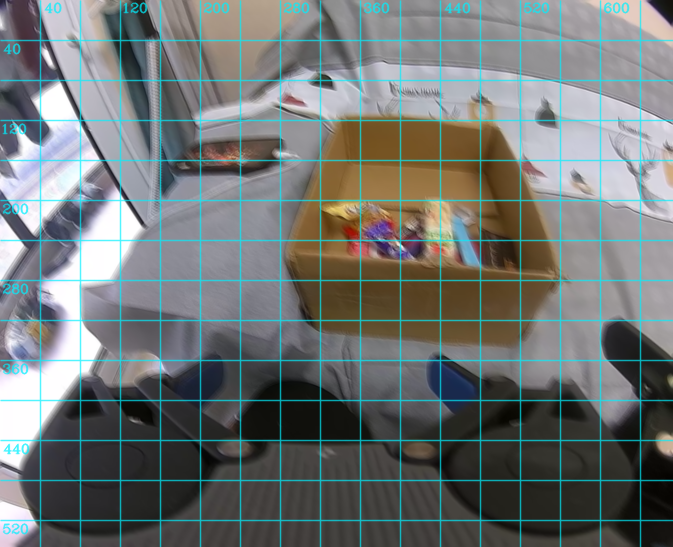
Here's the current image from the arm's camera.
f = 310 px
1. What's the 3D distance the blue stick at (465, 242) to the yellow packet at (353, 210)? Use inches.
6.3 inches
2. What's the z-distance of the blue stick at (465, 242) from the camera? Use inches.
15.7 inches
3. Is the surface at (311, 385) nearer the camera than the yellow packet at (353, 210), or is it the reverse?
the surface at (311, 385)
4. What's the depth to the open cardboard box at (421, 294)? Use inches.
12.2 inches
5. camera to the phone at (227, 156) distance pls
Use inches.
15.0 inches
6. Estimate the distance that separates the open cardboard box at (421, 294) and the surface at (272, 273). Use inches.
6.0 inches
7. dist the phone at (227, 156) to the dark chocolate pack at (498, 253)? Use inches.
15.1 inches
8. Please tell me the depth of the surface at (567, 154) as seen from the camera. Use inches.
20.7 inches
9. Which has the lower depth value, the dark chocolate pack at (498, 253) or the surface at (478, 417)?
the surface at (478, 417)
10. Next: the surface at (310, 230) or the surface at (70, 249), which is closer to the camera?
the surface at (310, 230)
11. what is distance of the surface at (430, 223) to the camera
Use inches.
15.7 inches
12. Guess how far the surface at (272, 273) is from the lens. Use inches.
12.1 inches
